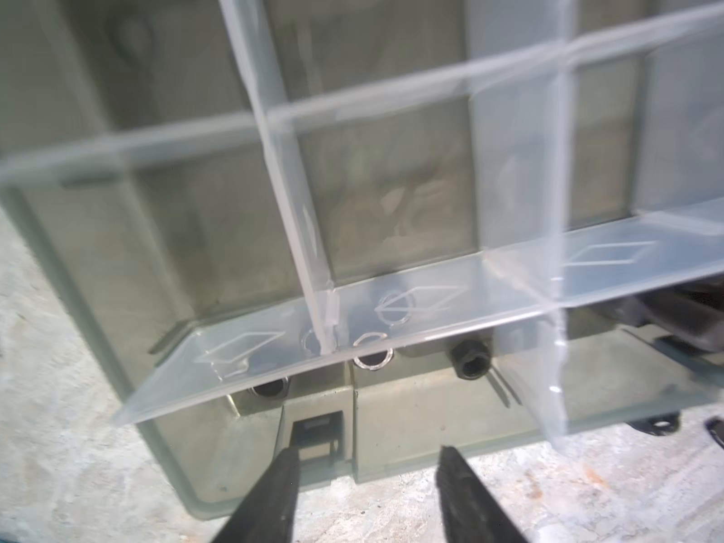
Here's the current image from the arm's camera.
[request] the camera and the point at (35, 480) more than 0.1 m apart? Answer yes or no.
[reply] yes
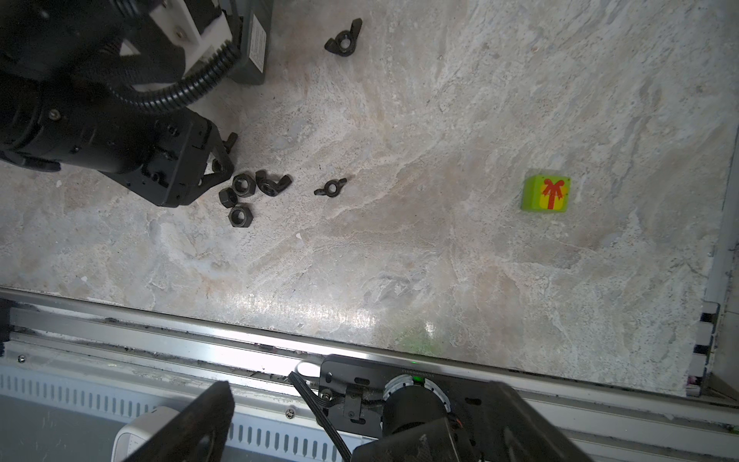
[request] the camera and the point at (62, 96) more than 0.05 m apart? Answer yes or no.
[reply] yes
